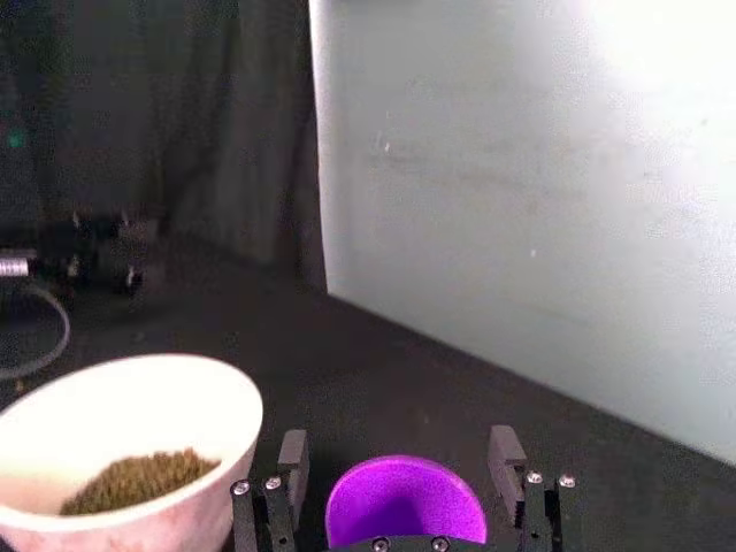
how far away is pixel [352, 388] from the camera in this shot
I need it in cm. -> Roughly 41.4 cm
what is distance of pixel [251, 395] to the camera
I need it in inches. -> Roughly 10.7 in
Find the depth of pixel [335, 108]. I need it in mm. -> Roughly 938 mm
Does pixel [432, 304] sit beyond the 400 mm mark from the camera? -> Yes
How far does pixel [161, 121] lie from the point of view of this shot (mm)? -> Roughly 807 mm
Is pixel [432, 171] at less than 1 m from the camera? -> Yes
